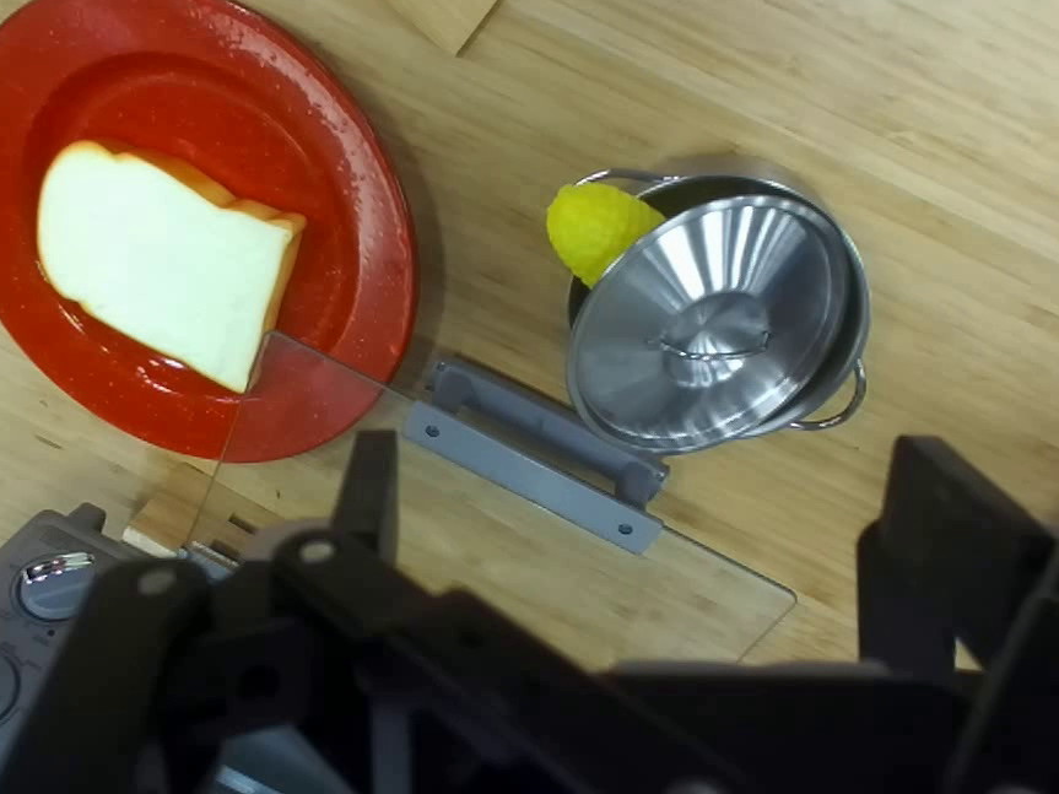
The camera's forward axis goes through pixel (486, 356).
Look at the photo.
Question: position of the lid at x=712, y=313 wrt camera, x forward, y left, z up, units centimeters?
Answer: 35.0, -9.0, 1.7

